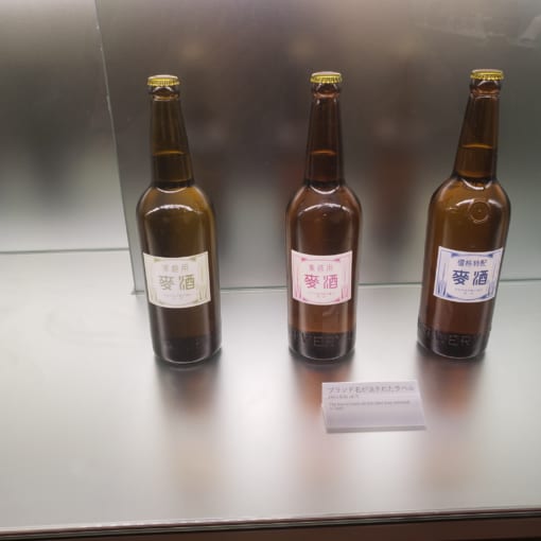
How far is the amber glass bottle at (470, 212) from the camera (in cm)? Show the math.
Edge pixels: (487, 68), (450, 358)
True span: about 29.7 cm
Span in pixels = sqrt((487 - 450)^2 + (358 - 68)^2) = 292 px
Focal length: about 540 px
Distance from the camera = focal length * true span / span in pixels = 540 * 29.7 / 292 = 54.9 cm
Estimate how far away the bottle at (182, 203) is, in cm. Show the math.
Edge pixels: (157, 74), (193, 363)
True span: about 29.5 cm
Span in pixels = sqrt((193 - 157)^2 + (363 - 74)^2) = 291 px
Distance from the camera = focal length * true span / span in pixels = 540 * 29.5 / 291 = 54.7 cm
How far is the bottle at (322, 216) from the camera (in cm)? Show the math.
Edge pixels: (323, 70), (322, 362)
True span: about 29.8 cm
Span in pixels = sqrt((323 - 322)^2 + (362 - 70)^2) = 292 px
Distance from the camera = focal length * true span / span in pixels = 540 * 29.8 / 292 = 55.1 cm
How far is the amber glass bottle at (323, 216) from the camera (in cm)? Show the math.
Edge pixels: (323, 71), (323, 362)
True span: about 29.7 cm
Span in pixels = 362 - 71 = 291 px
Distance from the camera = focal length * true span / span in pixels = 540 * 29.7 / 291 = 55.1 cm
